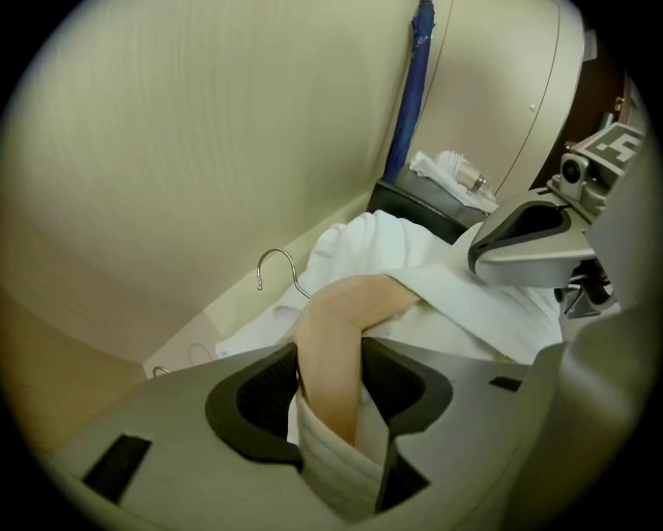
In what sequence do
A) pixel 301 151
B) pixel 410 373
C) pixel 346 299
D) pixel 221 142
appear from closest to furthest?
pixel 410 373 → pixel 346 299 → pixel 221 142 → pixel 301 151

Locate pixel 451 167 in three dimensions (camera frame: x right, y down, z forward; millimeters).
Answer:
(339, -270, 332)

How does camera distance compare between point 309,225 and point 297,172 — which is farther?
point 309,225

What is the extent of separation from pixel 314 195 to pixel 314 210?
0.038m

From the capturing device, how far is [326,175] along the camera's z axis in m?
0.314

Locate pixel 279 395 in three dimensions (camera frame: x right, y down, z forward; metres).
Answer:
(-0.027, 0.071, 0.067)

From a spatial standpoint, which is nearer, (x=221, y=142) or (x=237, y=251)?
(x=221, y=142)

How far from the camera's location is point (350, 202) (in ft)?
1.526

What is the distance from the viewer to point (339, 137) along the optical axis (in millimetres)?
268

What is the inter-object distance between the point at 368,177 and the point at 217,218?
17.99 inches

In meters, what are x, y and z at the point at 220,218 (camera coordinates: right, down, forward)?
(-0.149, -0.062, 0.183)

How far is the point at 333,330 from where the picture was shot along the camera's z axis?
96 mm

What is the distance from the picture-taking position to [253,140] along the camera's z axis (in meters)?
0.155

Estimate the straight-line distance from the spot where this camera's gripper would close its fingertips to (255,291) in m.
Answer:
0.233

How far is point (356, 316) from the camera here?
101mm

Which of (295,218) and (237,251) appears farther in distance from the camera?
(295,218)

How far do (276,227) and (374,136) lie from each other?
1.222 ft

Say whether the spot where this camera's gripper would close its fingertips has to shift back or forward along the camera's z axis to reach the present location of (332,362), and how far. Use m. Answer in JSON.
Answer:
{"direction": "back", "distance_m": 0.023}

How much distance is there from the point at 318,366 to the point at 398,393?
0.048 metres

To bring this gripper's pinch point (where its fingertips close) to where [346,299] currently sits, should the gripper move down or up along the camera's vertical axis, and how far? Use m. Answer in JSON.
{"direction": "up", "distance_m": 0.029}

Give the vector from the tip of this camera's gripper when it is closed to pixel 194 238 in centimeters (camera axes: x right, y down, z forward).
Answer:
(-18.4, -8.7, 5.4)

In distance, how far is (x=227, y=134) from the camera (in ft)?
0.414

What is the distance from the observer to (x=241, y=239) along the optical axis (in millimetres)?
234

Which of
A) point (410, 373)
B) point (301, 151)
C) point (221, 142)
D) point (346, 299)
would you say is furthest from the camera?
point (301, 151)

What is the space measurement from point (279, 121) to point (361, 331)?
0.262 metres

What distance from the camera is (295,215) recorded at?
312mm

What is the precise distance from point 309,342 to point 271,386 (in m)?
0.034
